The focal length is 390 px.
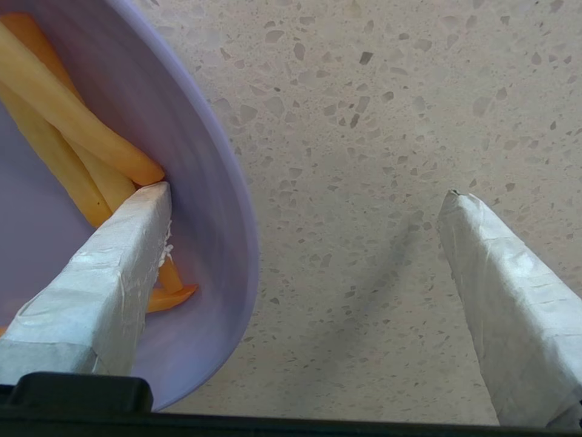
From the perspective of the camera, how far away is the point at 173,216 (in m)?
0.13

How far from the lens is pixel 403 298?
166mm

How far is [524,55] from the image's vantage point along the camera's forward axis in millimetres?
112

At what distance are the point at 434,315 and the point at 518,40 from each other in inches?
4.36

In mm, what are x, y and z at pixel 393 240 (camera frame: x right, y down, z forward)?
(38, 8, 147)

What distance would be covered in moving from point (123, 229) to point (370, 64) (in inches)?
3.17

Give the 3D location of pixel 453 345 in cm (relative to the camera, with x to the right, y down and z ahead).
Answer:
(7.5, 5.9, 18.5)

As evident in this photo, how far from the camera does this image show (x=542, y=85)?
0.12 meters

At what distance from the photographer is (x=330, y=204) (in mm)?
136

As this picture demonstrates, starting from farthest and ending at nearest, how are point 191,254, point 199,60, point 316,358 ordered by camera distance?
point 316,358 > point 191,254 > point 199,60

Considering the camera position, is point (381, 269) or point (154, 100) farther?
point (381, 269)

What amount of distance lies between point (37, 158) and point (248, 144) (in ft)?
0.22

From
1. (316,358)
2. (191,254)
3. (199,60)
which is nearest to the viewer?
(199,60)

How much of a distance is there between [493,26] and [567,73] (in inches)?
1.11

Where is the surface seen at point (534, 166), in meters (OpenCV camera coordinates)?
(0.080, -0.017, 0.133)

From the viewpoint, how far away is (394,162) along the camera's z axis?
0.13 m

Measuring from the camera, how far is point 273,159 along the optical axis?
0.12m

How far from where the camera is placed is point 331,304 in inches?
6.48

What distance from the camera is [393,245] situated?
0.488ft

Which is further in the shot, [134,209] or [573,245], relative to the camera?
[573,245]

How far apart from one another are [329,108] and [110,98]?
0.07 metres

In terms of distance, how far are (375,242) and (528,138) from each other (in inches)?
2.33

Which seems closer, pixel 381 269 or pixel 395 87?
pixel 395 87
